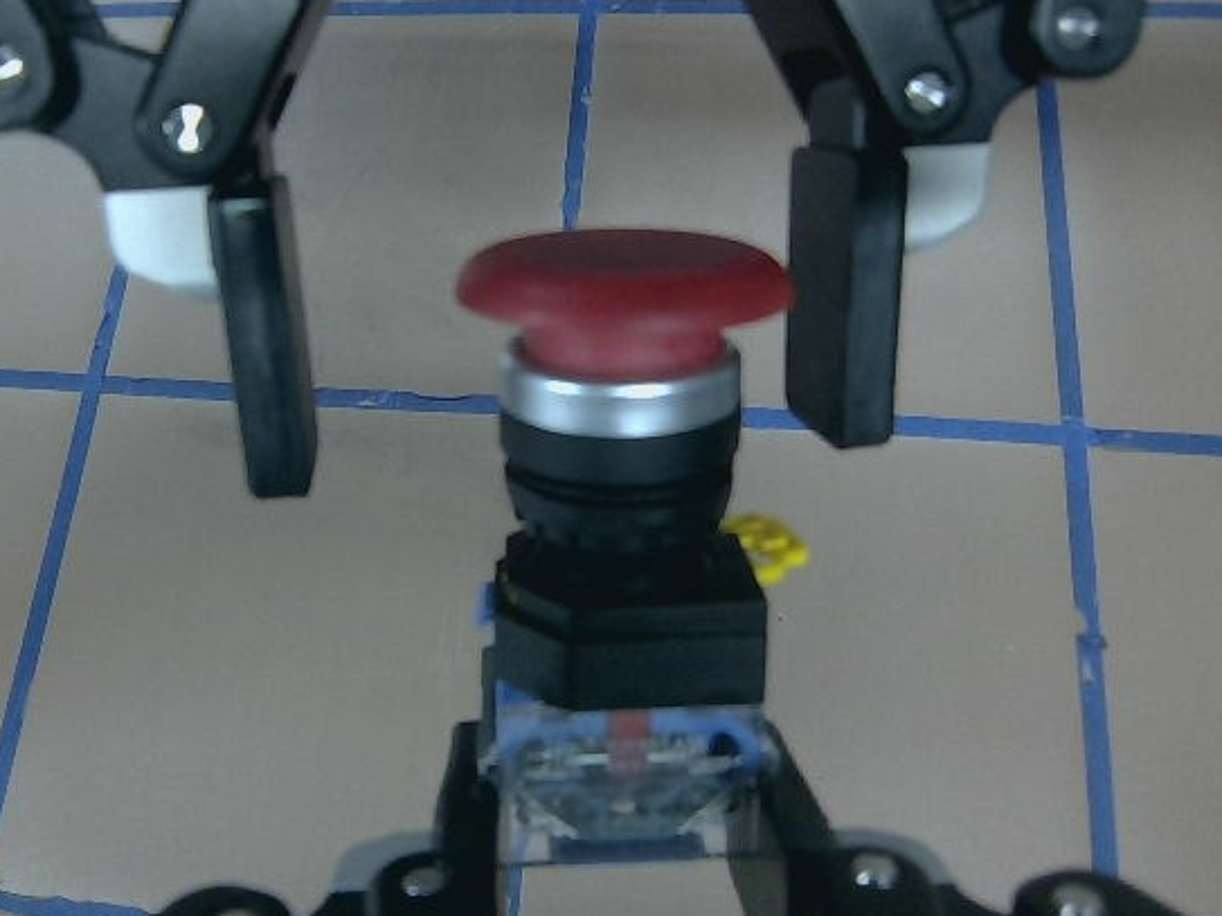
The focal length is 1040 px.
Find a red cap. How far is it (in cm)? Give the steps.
Position in the image: (613, 304)
Edges: (464, 306), (788, 306)
Span in pixels = 788 − 464 = 324 px
Real span ≈ 4.0 cm
Distance from the camera = focal length × real span ÷ span in pixels = 1040 × 4.0 ÷ 324 = 12.8 cm
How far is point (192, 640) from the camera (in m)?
0.487
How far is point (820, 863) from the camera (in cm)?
11.6
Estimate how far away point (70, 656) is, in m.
0.491
